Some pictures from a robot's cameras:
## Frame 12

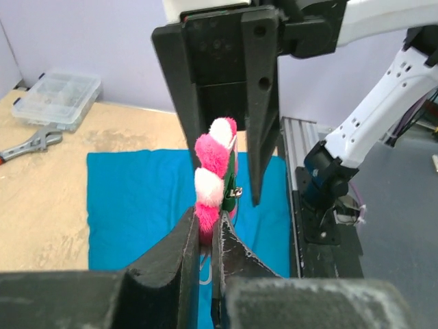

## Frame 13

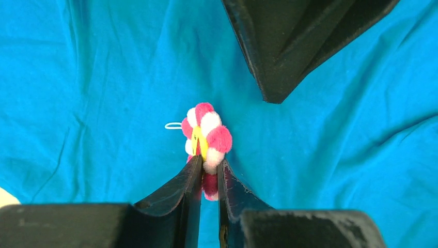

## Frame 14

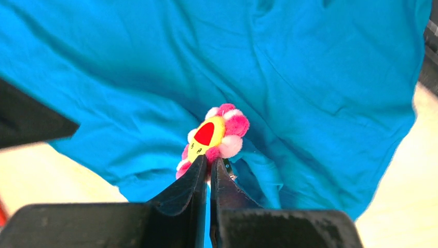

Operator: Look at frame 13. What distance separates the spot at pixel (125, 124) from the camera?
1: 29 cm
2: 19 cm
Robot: 2
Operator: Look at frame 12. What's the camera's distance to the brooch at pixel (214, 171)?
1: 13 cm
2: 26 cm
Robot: 1
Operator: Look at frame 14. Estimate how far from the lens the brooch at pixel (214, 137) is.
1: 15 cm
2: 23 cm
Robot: 1
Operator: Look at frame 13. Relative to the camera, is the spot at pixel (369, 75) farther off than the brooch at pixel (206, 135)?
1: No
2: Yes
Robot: 2
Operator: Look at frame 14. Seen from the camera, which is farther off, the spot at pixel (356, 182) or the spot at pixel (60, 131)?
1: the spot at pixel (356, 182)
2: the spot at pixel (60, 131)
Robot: 1
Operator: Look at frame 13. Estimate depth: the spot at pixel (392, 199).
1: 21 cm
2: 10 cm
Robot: 1
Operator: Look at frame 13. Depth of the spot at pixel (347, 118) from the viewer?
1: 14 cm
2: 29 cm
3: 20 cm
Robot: 3
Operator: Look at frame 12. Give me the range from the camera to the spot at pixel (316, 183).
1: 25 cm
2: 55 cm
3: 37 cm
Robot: 2
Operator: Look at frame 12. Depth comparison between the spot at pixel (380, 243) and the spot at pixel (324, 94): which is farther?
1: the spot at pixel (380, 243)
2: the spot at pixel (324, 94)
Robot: 2
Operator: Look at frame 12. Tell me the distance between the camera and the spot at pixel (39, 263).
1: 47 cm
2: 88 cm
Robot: 1
